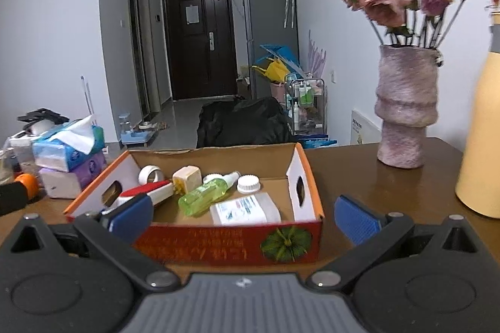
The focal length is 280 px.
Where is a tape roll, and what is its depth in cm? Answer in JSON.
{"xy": [150, 173], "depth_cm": 49.8}
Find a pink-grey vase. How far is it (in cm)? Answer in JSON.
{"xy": [406, 91], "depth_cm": 44.8}
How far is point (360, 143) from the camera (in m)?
1.392
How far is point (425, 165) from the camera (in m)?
0.506
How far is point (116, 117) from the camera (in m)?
2.798
